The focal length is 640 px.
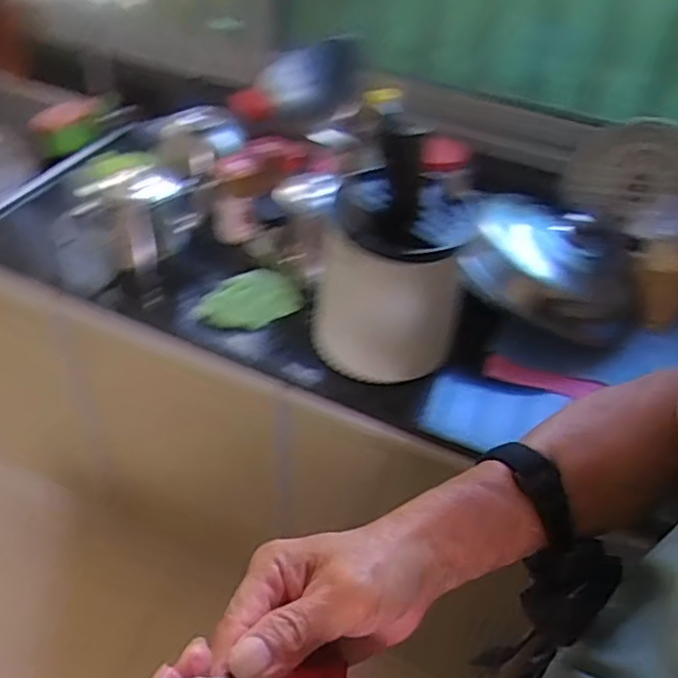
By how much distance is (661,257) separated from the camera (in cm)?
89.1

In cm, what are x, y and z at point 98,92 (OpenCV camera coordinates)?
(-49.4, -50.7, 132.2)

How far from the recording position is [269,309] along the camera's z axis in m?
0.905

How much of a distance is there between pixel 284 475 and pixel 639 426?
2.114 ft

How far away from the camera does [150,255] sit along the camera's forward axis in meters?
0.923

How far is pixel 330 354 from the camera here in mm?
832

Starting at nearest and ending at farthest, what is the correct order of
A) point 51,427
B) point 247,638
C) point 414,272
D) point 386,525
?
point 247,638
point 386,525
point 414,272
point 51,427

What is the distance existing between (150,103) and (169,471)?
73.9cm

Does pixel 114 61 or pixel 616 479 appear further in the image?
pixel 114 61

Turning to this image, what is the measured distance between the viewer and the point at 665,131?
3.226ft

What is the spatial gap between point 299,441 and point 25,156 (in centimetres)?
92.8

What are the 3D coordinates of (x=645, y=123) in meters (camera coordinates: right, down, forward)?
(0.466, -0.329, 0.979)

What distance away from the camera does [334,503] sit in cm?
95.4

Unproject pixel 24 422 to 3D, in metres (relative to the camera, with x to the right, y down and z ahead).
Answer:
(-0.722, 0.192, 1.477)

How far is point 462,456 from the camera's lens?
0.789m

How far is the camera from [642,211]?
3.216 ft

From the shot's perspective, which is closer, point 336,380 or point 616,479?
point 616,479

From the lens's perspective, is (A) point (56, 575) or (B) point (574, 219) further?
(A) point (56, 575)

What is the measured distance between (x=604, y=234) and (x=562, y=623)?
26.66 inches

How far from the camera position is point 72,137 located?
4.004 feet

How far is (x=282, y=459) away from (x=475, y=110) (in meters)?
0.633

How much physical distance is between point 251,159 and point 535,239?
44.1cm

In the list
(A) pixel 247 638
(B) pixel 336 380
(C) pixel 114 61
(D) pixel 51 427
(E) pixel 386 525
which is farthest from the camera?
(D) pixel 51 427
